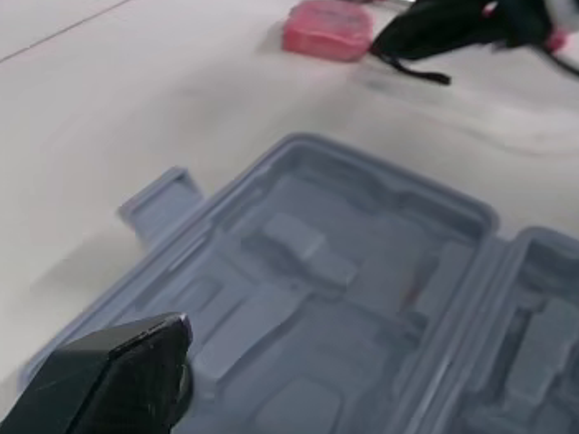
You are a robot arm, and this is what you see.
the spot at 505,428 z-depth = 0.23 m
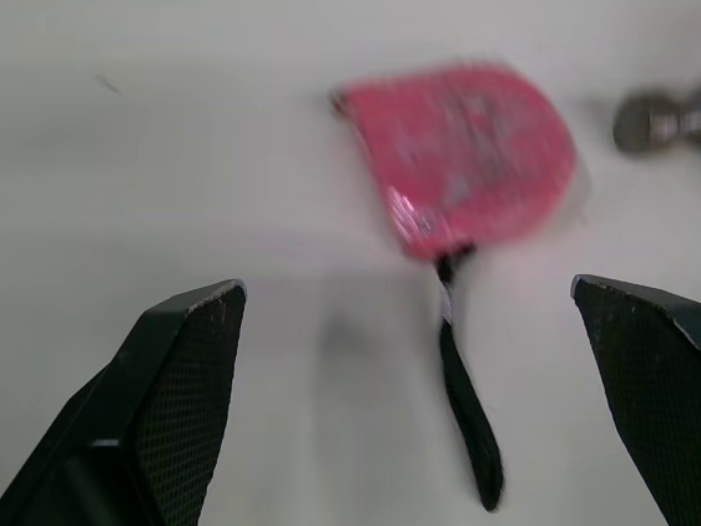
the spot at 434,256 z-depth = 0.13 m
